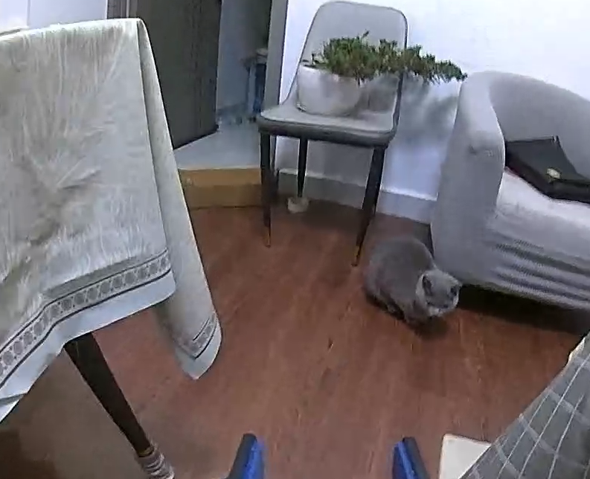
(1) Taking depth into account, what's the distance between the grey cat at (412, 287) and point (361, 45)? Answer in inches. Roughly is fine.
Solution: 30 inches or so.
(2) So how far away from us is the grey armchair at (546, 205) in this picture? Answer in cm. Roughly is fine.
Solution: I'd say 109 centimetres.
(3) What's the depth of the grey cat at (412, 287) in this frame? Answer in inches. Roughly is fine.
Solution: Approximately 44 inches.
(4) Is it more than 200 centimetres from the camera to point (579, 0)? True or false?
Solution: false
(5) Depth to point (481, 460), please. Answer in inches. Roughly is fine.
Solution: It's roughly 17 inches from the lens.
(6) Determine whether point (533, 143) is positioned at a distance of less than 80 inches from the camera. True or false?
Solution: true
